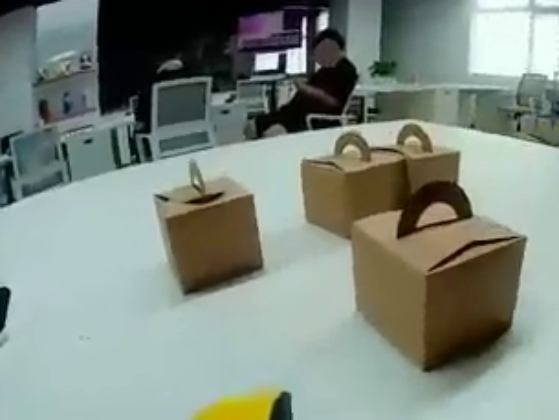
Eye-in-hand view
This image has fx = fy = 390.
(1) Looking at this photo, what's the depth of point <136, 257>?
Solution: The depth is 487 mm.
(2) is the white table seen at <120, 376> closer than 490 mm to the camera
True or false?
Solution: true
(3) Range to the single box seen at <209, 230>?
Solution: The camera is 381 mm from the single box seen at <209, 230>.
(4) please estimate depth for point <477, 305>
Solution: Depth: 234 mm.
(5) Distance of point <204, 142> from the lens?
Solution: Maybe 2752 mm.
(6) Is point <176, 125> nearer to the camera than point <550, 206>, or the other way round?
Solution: Point <550, 206>, I think.
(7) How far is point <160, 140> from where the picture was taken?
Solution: 2569 mm or so.
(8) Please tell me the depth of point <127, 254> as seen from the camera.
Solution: Roughly 504 mm from the viewpoint.
